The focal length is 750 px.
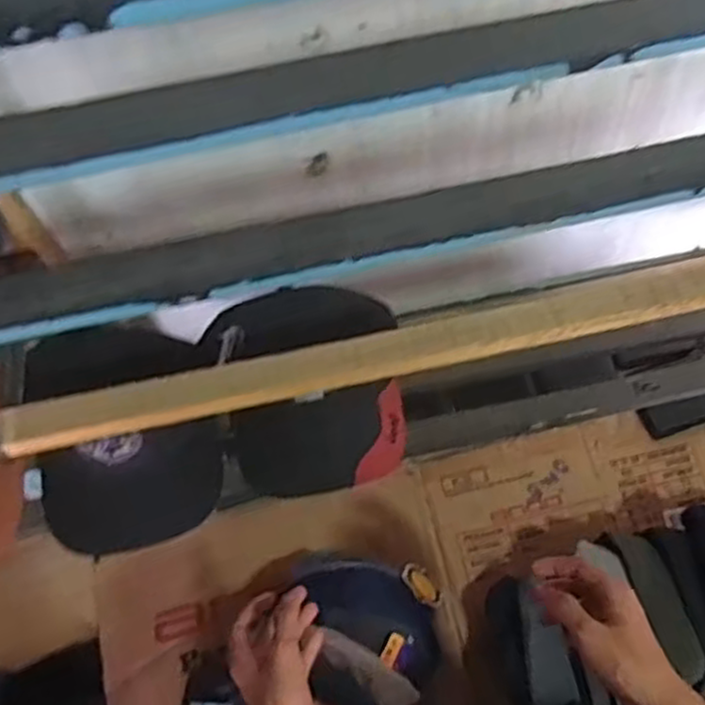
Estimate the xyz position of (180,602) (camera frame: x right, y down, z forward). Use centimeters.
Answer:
(-21.3, 31.7, 93.5)

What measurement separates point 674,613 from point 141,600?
62.8cm

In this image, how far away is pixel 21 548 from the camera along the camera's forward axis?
3.235 ft

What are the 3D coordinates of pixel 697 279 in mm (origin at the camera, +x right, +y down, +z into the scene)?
(281, -58, 591)

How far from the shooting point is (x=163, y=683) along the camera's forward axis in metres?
0.902

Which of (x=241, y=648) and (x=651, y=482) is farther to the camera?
(x=651, y=482)

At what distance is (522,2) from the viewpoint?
0.743m

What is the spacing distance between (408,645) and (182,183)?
56.4cm

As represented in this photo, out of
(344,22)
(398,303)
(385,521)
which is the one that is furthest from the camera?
(398,303)

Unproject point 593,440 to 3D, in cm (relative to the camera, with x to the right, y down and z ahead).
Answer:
(32.8, 12.2, 97.6)

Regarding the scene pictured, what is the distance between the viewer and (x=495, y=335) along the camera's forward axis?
0.573 m

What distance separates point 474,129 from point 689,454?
49.7 cm

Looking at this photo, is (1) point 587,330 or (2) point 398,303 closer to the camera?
(1) point 587,330

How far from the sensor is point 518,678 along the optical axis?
750mm

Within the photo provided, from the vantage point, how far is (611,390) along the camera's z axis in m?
0.750

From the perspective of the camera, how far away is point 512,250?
1092 mm

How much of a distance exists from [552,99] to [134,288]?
1.934 ft

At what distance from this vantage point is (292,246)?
401 mm

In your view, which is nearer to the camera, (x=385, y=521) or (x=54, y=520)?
(x=54, y=520)

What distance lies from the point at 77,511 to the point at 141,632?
246 mm

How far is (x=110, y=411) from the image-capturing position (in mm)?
586

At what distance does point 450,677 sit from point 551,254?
605 millimetres

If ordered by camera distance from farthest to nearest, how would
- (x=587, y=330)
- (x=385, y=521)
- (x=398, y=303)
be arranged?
(x=398, y=303) > (x=385, y=521) > (x=587, y=330)
